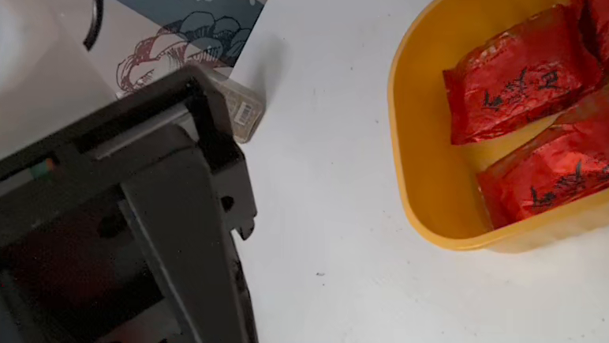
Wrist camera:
Tell me if the red foil tea bag at (528,72) is wider than 3 cm.
=> yep
what is distance of the red foil tea bag at (528,72) to the camera
[cm]
=> 32.5
